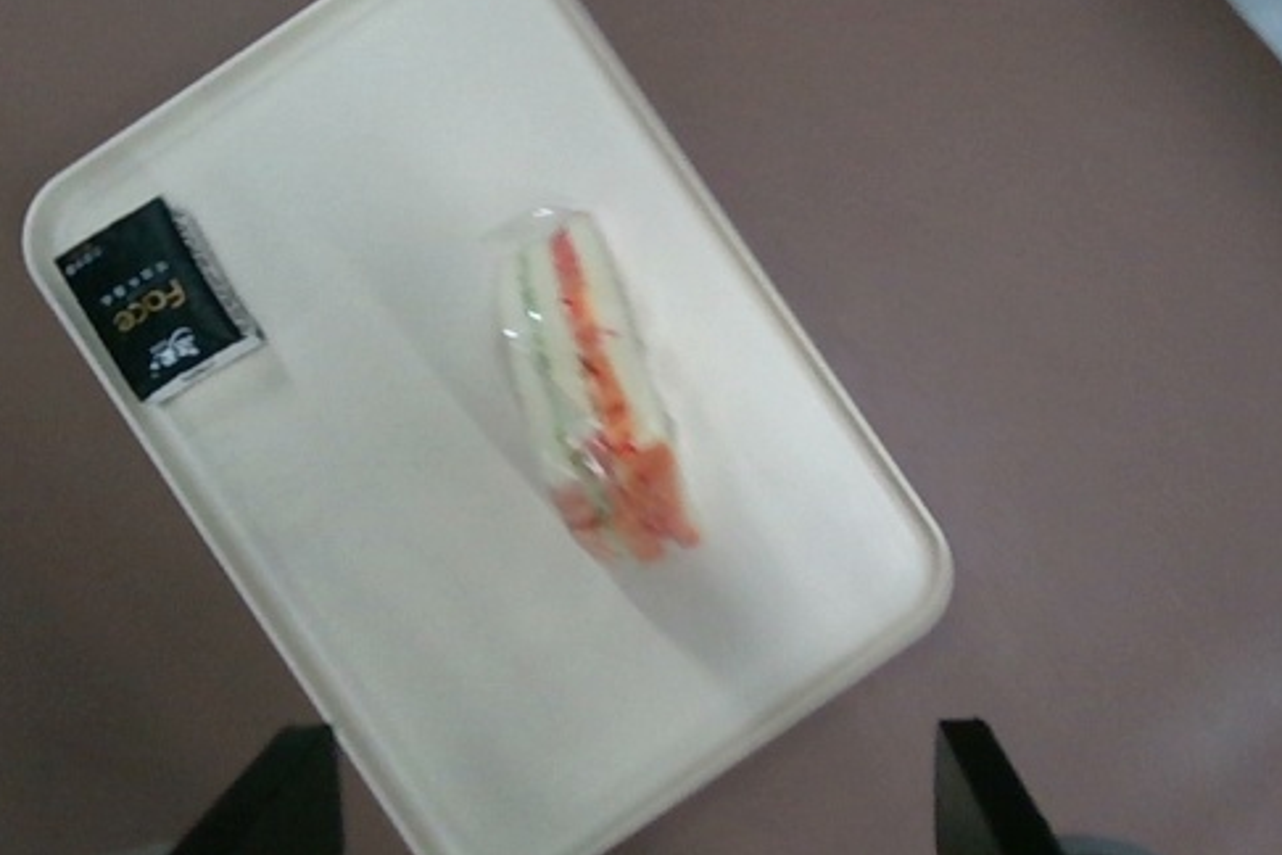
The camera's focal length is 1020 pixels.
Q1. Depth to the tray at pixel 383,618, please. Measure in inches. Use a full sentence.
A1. The tray at pixel 383,618 is at a depth of 17.6 inches.

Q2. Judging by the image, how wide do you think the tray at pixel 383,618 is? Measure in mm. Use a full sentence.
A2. The tray at pixel 383,618 is roughly 271 millimetres across.

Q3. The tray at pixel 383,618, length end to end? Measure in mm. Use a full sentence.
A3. Measured end to end, the tray at pixel 383,618 is approximately 388 millimetres.

